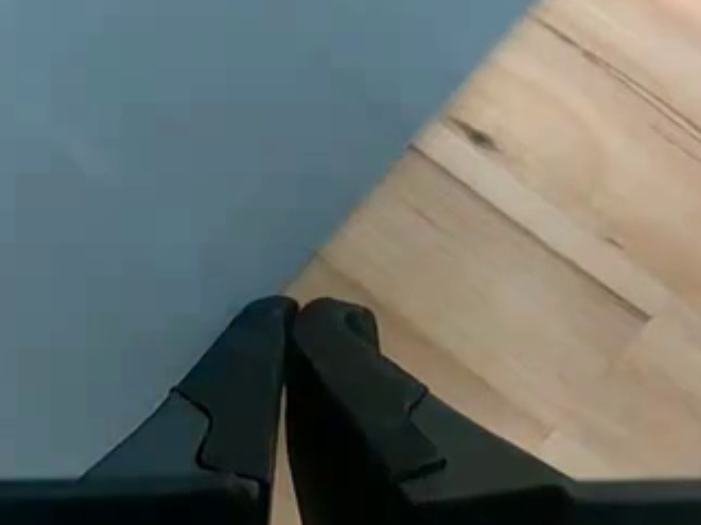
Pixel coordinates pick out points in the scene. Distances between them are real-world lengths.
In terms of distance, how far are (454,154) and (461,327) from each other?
0.084ft

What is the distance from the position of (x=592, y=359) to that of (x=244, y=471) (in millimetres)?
68

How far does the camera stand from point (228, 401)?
71 millimetres

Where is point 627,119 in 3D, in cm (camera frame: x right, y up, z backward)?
(3.9, 2.1, -10.8)

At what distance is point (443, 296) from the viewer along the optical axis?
0.360ft

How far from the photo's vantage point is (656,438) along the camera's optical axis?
11.4 centimetres

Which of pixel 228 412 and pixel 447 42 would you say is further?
pixel 447 42

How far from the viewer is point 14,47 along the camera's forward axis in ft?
0.339

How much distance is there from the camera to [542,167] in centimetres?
10.9

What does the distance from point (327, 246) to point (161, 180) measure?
0.091 ft

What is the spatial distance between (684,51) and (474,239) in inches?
1.53

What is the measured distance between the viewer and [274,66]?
0.346 feet

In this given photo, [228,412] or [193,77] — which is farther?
[193,77]

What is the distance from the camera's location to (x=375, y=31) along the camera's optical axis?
10.5cm

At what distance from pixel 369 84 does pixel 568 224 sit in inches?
1.39

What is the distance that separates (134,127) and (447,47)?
0.049m

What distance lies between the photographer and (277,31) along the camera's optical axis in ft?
0.344

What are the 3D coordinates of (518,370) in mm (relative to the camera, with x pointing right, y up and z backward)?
(24, -16, -112)

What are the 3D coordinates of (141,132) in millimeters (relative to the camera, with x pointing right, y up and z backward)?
(-33, 20, -106)

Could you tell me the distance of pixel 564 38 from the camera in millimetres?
107

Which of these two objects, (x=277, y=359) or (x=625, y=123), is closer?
(x=277, y=359)
